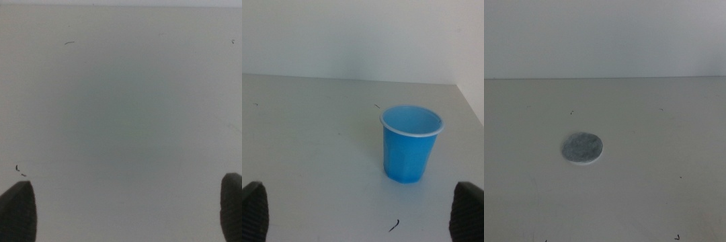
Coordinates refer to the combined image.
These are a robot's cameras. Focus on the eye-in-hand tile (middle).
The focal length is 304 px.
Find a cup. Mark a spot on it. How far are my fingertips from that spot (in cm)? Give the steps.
Where the fingertips would meet: pixel (362, 201), depth ≈ 11.9 cm
Cup: pixel (411, 144), depth ≈ 32.6 cm
Ahead = object depth - fingertip depth = 32.6 - 11.9 = 20.7 cm
Right of the fingertips ≈ 6.4 cm
Down from the fingertips ≈ -0.6 cm
Distance = √(ahead² + right² + down²) = √(20.7² + 6.4² + (-0.6)²) = 21.7 cm
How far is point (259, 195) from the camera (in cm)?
10.4
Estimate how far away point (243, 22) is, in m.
0.59
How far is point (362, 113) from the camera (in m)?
0.51
